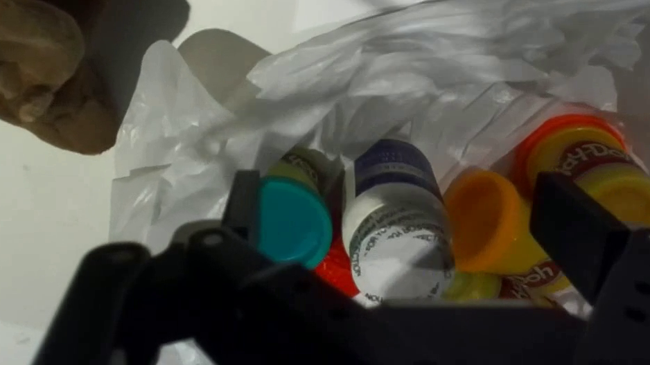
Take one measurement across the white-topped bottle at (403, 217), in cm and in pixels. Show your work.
True size ~ 4.3 cm
Edge pixels: (342, 225), (447, 213)
Apparent size = sqrt((447 - 342)**2 + (225 - 213)**2) = 106 px
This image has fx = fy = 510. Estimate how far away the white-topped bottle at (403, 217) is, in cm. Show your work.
Depth = focal length * true size / apparent size = 510 * 4.3 / 106 = 20.7 cm
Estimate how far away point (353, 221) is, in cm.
20.6
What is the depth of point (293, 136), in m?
0.189
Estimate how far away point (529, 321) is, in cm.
9.2
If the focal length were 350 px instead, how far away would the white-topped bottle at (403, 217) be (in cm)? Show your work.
Depth = focal length * true size / apparent size = 350 * 4.3 / 106 = 14.2 cm
